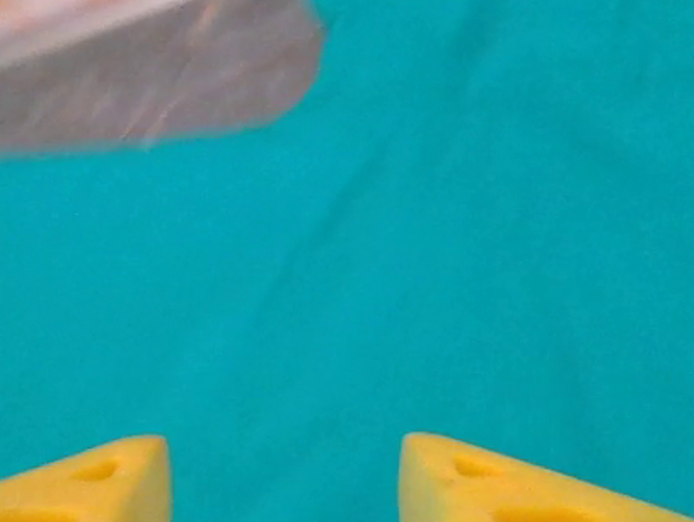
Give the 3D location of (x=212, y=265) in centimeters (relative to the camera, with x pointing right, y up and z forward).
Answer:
(-6.8, -0.2, 33.1)

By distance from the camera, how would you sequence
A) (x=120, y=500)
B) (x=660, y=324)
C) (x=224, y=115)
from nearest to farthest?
(x=120, y=500) → (x=660, y=324) → (x=224, y=115)

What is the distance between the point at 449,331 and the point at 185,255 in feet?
0.462

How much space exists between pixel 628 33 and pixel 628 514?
0.256 metres

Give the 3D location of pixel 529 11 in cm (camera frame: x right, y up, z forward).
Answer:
(8.1, 11.1, 29.8)

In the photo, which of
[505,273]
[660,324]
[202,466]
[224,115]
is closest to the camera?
[660,324]

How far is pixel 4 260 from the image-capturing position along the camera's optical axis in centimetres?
38.6

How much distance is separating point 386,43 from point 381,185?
0.072 m

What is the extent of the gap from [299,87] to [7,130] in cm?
21.2

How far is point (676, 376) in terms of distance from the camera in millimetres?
251

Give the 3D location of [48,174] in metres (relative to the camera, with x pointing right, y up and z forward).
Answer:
(-0.182, 0.052, 0.388)

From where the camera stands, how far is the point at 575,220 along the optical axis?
10.77 inches

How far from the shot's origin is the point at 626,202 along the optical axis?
26.8cm

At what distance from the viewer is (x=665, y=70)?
10.72 inches

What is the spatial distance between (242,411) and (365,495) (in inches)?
2.63

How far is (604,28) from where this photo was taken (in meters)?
0.284

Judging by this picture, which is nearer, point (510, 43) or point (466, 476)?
point (466, 476)

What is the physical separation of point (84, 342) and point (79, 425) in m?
0.043

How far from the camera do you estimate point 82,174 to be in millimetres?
377

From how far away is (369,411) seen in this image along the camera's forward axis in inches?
11.29

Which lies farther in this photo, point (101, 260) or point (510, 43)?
point (101, 260)

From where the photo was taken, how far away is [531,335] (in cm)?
27.1

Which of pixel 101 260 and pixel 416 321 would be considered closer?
pixel 416 321
